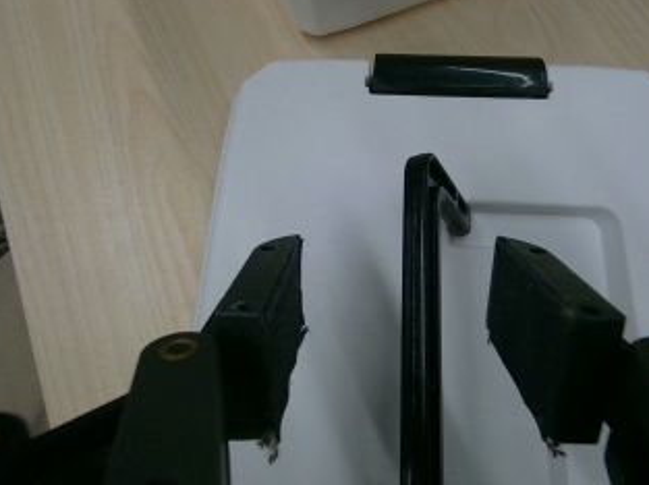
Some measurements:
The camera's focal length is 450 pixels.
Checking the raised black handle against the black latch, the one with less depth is the raised black handle.
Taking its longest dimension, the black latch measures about seven centimetres.
